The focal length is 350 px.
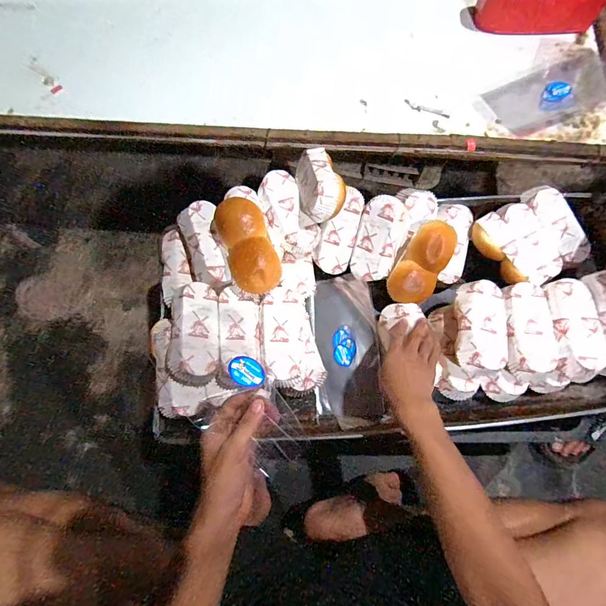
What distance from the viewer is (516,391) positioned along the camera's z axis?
529 millimetres

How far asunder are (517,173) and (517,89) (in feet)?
1.166

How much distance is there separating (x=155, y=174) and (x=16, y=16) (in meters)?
0.329

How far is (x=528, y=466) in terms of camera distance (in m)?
0.671

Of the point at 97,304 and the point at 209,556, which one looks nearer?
the point at 209,556

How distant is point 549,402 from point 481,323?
20.2 centimetres

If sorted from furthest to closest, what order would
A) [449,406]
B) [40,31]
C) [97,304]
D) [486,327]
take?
[97,304], [40,31], [449,406], [486,327]

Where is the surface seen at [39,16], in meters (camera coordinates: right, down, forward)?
(-0.479, -0.520, 0.628)

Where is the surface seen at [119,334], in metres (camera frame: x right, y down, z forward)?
(-0.407, 0.071, 0.767)

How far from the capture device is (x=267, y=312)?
0.521 meters

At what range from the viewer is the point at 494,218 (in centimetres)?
57.6

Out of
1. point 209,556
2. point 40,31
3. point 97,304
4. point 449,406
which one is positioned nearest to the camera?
point 209,556

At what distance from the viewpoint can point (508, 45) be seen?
635 millimetres

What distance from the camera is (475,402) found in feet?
1.844

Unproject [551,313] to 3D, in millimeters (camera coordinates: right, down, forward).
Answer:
(376, 17, 525)

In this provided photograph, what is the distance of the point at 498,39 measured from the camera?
2.102ft

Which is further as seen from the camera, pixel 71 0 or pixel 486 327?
pixel 71 0

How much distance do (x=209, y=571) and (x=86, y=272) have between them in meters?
0.728

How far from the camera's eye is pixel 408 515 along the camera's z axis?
1.609 ft

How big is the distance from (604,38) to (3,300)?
52.13 inches

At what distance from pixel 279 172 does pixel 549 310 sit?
0.475 meters

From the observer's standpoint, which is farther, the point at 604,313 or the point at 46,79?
the point at 46,79

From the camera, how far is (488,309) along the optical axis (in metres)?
0.512
